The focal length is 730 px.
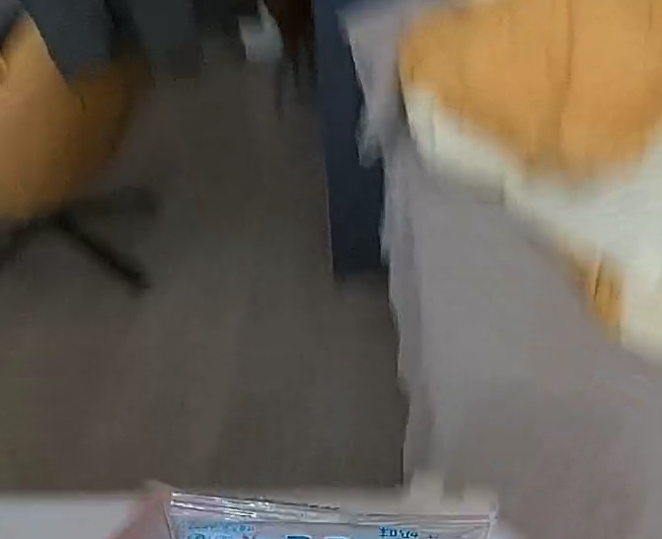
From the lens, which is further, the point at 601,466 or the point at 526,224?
the point at 526,224

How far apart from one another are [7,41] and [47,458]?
0.848m

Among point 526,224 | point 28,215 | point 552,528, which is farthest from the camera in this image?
point 28,215

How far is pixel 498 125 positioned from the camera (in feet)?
2.722

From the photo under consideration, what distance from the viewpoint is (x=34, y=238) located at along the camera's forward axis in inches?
77.66

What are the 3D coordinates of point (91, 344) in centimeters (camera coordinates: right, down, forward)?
(-51.6, 14.8, 152.6)

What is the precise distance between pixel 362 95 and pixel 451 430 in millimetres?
1009

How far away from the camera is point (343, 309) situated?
1589 millimetres

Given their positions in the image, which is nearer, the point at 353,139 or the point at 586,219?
the point at 586,219

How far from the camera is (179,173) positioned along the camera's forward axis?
7.745 ft

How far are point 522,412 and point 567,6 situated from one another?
0.496 metres

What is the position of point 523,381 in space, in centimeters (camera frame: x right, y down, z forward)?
(15.8, 8.8, 58.5)

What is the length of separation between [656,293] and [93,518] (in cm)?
48.3

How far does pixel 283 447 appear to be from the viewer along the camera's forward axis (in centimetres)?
121.9

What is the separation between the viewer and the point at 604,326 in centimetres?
62.8

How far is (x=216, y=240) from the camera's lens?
6.250ft

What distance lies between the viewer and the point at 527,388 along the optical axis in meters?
0.574

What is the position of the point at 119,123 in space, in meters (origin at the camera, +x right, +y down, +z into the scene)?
(-0.459, -0.338, 1.575)

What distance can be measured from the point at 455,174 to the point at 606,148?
0.781 feet

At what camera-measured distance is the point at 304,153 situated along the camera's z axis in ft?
7.958

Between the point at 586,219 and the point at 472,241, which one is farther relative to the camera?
the point at 472,241

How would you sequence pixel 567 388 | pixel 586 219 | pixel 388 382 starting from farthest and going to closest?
pixel 388 382, pixel 586 219, pixel 567 388

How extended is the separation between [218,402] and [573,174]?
825mm
